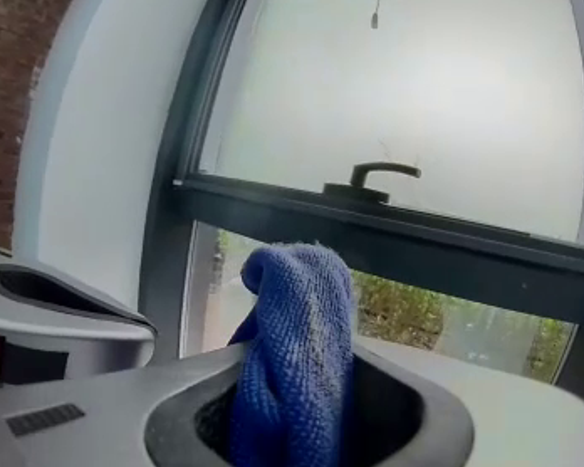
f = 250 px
If I drew a straight line from the surface at column 89, row 272 to the surface at column 410, row 246, how long would it be?
[A] 13.9 inches
[B] 24.5 inches

B

How far is the surface at column 408, row 267 away from the surface at column 172, row 368?
[A] 8.3 inches
[B] 13.5 inches
[C] 5.1 inches
[D] 22.0 inches

B

Of the surface at column 89, row 272 and the surface at column 408, row 267, which has the smaller depth?
[A] the surface at column 89, row 272
[B] the surface at column 408, row 267

B

Estimate the distance between the camera and the surface at column 410, row 246.
[A] 13.4 inches
[B] 26.5 inches

A

